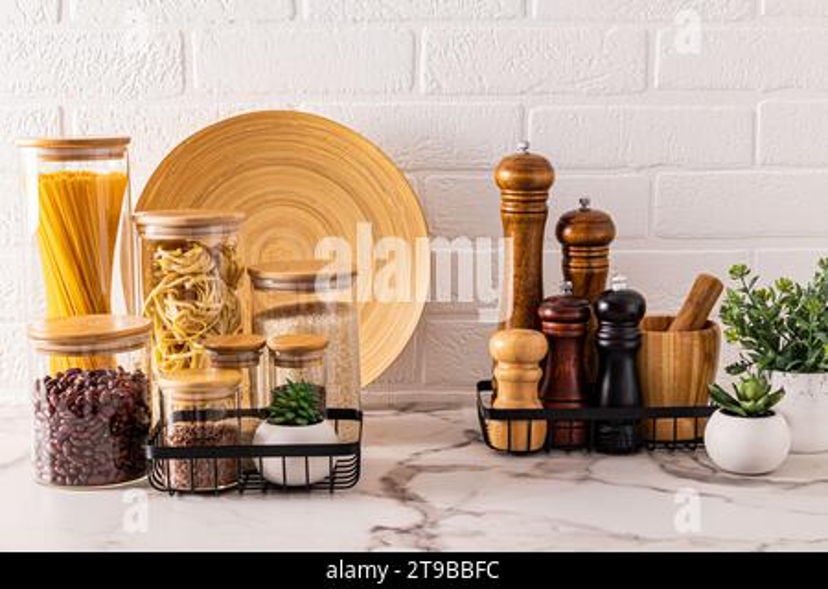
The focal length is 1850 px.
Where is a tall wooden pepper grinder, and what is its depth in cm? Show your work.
Pixel: (525, 230)
Endpoints: (523, 328), (525, 142)
Apparent span = √((525 − 523)² + (328 − 142)²) = 186 px
Real span ≈ 20.4 cm
Distance = focal length × real span / apparent span = 1850 × 20.4 / 186 = 202.9 cm
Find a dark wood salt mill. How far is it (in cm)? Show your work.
Pixel: (586, 262)
Endpoints: (584, 199), (591, 383)
Apparent span = √((591 − 584)² + (383 − 199)²) = 184 px
Real span ≈ 20.2 cm
Distance = focal length × real span / apparent span = 1850 × 20.2 / 184 = 203.1 cm
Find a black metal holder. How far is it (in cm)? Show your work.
Pixel: (593, 424)
Endpoints: (479, 418), (703, 429)
Apparent span = √((703 − 479)² + (429 − 418)²) = 224 px
Real span ≈ 24.0 cm
Distance = focal length × real span / apparent span = 1850 × 24.0 / 224 = 198.2 cm
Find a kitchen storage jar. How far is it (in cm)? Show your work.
Pixel: (80, 223)
Endpoints: (70, 138), (91, 313)
Apparent span = √((91 − 70)² + (313 − 138)²) = 176 px
Real span ≈ 19.1 cm
Distance = focal length × real span / apparent span = 1850 × 19.1 / 176 = 200.8 cm
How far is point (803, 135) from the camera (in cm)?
220.9
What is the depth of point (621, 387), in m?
1.981
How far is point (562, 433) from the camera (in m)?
1.998
